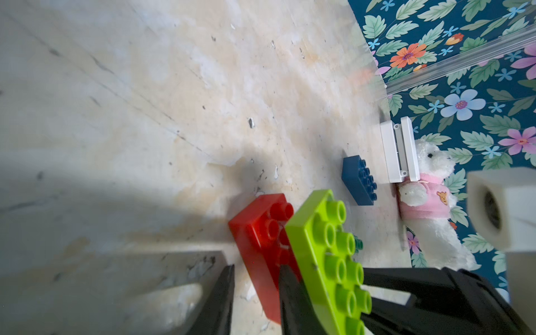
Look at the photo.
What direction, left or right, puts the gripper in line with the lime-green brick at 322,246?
right
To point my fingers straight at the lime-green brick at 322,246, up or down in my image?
up
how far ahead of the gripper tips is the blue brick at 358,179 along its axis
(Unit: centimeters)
12.0
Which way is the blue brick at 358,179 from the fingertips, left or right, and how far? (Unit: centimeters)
11.3 right
